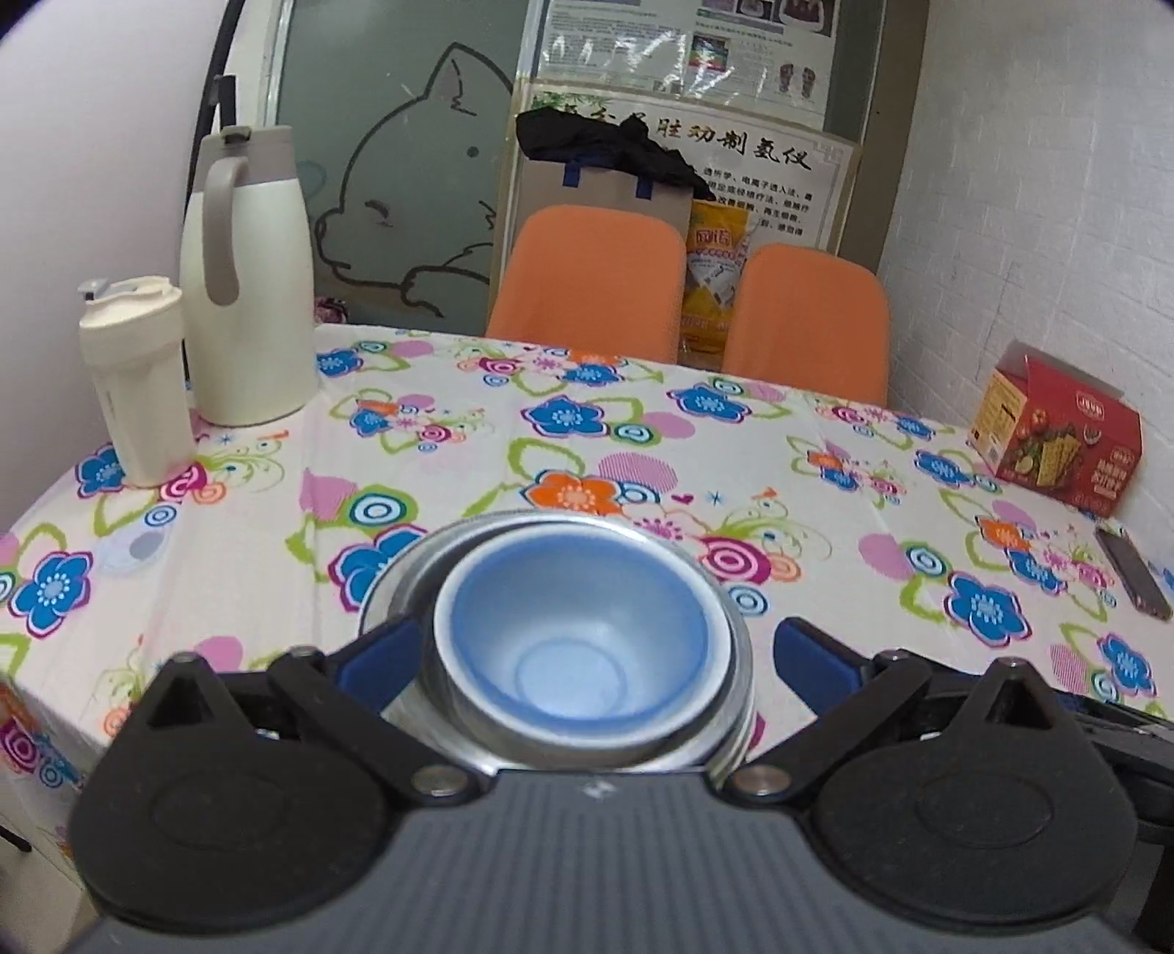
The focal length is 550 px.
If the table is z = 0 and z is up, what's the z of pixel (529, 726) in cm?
6.4
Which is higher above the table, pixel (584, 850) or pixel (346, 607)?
pixel (584, 850)
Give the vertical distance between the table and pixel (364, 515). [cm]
0.0
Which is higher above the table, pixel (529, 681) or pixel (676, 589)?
pixel (676, 589)
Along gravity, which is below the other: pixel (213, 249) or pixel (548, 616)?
pixel (548, 616)
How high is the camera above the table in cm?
21.9
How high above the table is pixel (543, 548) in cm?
6.1
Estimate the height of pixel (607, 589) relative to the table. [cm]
4.5
